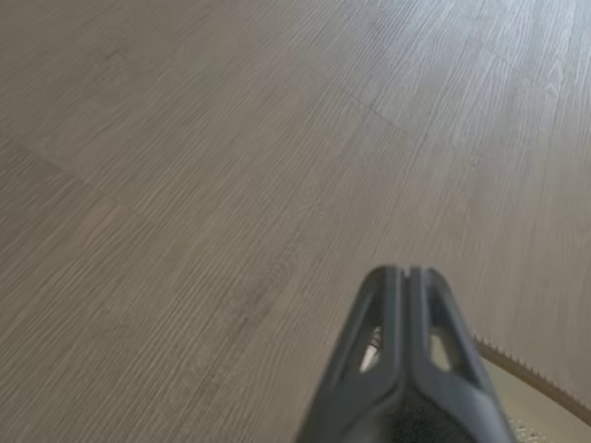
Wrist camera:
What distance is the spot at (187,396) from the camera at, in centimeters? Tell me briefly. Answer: The estimated depth of the spot at (187,396) from the camera is 54.9 centimeters.
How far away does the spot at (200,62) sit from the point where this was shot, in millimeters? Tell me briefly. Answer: The range from the camera to the spot at (200,62) is 772 millimeters.
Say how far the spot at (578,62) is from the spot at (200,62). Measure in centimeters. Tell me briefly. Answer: A string stretched from the spot at (578,62) to the spot at (200,62) would measure 75.0 centimeters.
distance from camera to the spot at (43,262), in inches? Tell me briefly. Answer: The range from the camera to the spot at (43,262) is 22.6 inches.
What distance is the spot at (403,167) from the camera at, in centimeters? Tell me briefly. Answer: In camera coordinates, the spot at (403,167) has a depth of 80.4 centimeters.
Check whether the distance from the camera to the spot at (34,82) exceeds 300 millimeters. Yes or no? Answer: Yes
